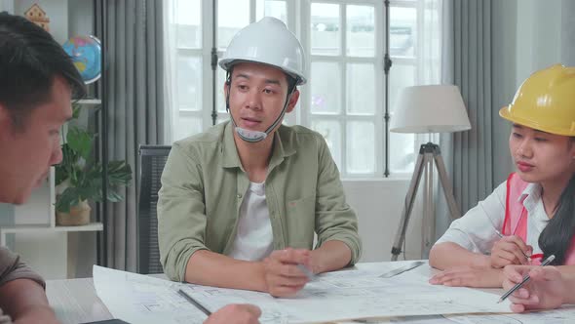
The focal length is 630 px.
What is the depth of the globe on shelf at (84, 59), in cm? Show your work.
Edge pixels: (85, 35), (85, 84)
Physical size across the view ≈ 26.5 cm
Size in pixels = 84 - 35 = 49 px
Distance from the camera = focal length × physical size / size in pixels = 630 × 26.5 / 49 = 340.7 cm
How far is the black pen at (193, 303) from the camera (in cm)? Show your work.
Edge pixels: (178, 289), (210, 315)
Physical size across the view ≈ 7.1 cm
Size in pixels = √((210 - 178)² + (315 - 289)²) = 41 px
Distance from the camera = focal length × physical size / size in pixels = 630 × 7.1 / 41 = 109.1 cm
